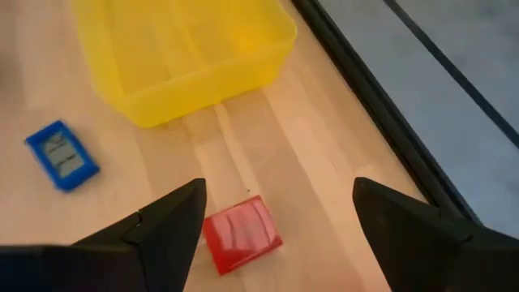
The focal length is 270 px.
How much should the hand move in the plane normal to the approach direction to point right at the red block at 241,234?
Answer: left 24 mm; down 83 mm
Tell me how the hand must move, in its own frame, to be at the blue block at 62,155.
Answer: left 191 mm; down 37 mm; forward 126 mm
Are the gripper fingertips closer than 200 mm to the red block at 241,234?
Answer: yes
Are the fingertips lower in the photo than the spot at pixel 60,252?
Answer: no
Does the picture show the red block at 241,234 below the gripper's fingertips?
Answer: yes
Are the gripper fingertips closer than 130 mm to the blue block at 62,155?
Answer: no
